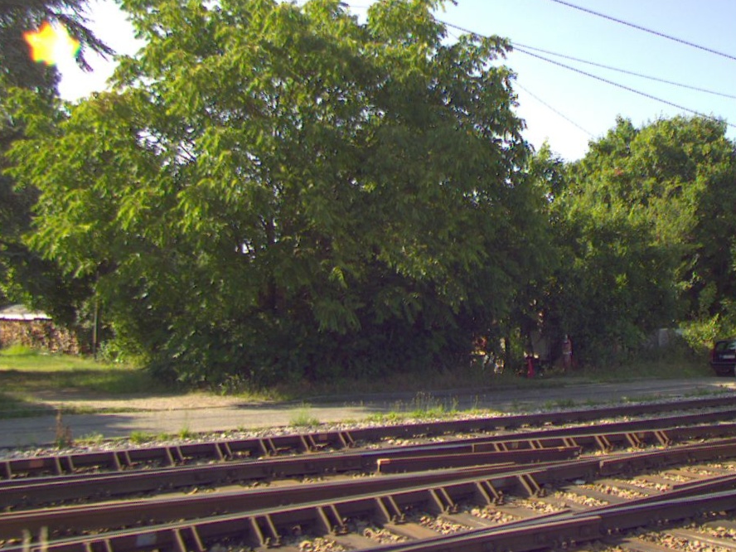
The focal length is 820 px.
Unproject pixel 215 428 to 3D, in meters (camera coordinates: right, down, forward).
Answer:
(-2.12, 2.08, 11.65)

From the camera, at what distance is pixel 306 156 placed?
17861 mm

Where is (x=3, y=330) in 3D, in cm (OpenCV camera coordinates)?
(-2483, 368, 5810)

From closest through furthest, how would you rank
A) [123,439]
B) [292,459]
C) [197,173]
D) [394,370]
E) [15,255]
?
1. [292,459]
2. [123,439]
3. [197,173]
4. [394,370]
5. [15,255]

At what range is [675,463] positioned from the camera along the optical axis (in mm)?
9543

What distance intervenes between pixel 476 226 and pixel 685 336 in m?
17.6

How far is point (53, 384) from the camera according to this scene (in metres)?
24.5

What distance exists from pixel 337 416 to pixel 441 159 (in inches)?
269

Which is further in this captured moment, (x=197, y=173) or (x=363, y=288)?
(x=363, y=288)

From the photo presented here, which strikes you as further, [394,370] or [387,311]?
[394,370]

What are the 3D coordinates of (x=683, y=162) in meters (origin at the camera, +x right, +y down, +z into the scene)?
(18.47, -6.38, 47.46)

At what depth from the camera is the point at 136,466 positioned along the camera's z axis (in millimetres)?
9022

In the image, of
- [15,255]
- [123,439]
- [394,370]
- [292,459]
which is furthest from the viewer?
[15,255]

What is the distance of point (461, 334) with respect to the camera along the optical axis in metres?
23.1

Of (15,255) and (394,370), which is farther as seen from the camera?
(15,255)

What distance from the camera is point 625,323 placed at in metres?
29.9

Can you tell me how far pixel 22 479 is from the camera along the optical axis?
24.5 ft

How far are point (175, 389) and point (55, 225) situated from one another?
488 centimetres

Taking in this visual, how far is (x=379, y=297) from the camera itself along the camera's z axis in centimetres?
2004

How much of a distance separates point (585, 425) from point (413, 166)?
8231mm

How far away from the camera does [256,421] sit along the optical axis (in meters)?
13.7

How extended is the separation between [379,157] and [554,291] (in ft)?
45.7

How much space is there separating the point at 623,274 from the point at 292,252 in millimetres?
19067
